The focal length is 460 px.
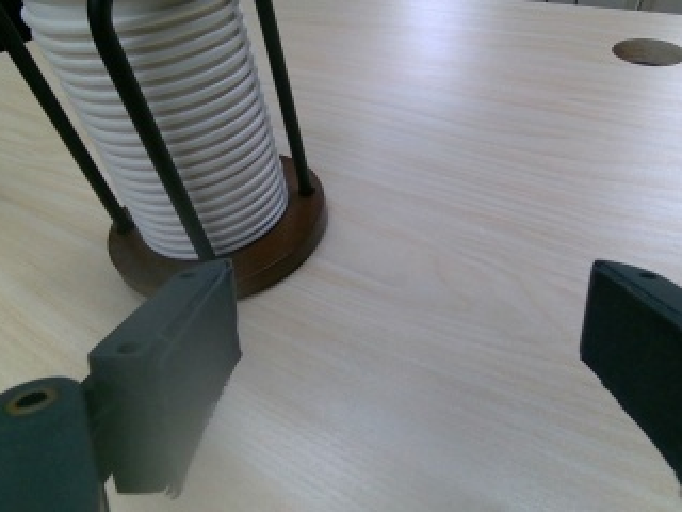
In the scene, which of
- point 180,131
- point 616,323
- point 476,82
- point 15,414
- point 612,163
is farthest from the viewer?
point 476,82

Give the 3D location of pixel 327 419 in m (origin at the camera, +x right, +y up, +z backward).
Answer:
(-0.005, -0.057, -0.162)

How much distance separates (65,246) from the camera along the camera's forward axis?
24.7 cm

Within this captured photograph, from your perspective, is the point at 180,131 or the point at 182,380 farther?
the point at 180,131

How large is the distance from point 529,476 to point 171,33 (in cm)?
18.0

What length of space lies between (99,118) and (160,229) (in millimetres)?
50

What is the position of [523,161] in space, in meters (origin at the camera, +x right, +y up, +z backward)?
(0.102, 0.053, -0.252)

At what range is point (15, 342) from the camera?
0.205m

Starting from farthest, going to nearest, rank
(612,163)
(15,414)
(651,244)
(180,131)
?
(612,163) → (651,244) → (180,131) → (15,414)

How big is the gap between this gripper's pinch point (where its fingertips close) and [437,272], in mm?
96

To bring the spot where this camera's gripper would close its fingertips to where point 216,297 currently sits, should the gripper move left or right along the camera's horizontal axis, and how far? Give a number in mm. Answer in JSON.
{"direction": "left", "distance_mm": 39}

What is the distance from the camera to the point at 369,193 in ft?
0.815

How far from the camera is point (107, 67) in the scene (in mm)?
135

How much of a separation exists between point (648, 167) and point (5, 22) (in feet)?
0.954

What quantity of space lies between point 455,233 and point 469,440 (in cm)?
10.0

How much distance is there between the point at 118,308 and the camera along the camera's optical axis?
0.696 ft

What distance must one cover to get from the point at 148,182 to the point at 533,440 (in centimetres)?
16.7

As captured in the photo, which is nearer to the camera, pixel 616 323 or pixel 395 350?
pixel 616 323

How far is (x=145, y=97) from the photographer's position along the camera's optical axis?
0.160 metres

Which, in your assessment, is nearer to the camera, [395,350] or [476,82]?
[395,350]

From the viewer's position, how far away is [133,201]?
0.196m

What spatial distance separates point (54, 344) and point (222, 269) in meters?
0.146

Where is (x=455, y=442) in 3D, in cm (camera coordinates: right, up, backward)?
(3.8, -6.2, -15.1)

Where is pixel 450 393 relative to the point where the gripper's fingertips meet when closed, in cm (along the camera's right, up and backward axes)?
(2.4, -4.3, -5.1)

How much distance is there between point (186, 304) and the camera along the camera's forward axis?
0.081 metres

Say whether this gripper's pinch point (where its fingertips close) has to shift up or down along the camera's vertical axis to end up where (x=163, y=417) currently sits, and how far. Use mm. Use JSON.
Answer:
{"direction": "down", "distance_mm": 17}

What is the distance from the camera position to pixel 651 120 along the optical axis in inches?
10.44
